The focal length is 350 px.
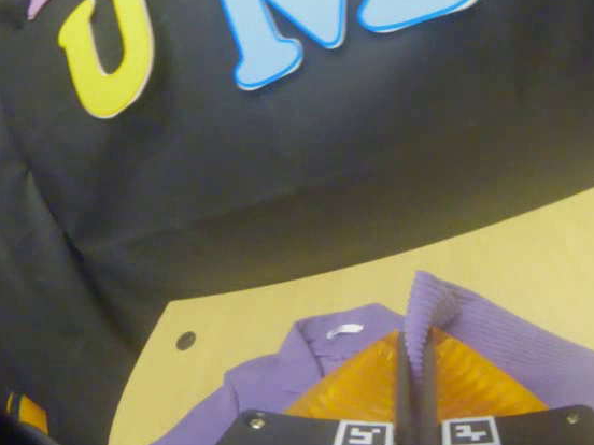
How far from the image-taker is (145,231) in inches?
27.43

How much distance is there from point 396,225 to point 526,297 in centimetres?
22.9

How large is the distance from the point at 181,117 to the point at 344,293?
406 millimetres

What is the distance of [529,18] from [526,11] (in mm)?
12

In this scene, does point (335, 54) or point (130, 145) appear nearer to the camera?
point (335, 54)

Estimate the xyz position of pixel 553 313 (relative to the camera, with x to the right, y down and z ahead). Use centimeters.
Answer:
(26.9, 12.8, 29.4)

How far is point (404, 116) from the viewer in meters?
0.40

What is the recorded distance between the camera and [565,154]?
366 millimetres

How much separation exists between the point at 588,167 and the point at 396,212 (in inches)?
12.15

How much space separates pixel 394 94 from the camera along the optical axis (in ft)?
1.27

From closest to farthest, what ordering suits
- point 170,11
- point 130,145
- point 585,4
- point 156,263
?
1. point 585,4
2. point 170,11
3. point 130,145
4. point 156,263

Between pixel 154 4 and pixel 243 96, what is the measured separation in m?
0.27

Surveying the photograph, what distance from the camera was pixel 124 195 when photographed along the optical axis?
2.174ft

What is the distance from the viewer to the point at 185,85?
49.1 cm

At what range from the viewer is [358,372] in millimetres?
110

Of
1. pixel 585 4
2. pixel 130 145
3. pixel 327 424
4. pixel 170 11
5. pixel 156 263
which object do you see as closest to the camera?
pixel 327 424

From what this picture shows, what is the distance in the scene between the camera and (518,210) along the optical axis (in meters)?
0.44

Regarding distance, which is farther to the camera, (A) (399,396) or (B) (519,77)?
(B) (519,77)

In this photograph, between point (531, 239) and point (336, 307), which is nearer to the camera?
point (531, 239)

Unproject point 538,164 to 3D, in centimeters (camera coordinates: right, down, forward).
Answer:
(33.2, -8.6, 38.7)

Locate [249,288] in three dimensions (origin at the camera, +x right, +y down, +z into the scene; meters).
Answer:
(-0.101, 0.149, 0.681)

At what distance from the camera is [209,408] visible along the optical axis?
15.60 inches

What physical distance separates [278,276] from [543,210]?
475 mm
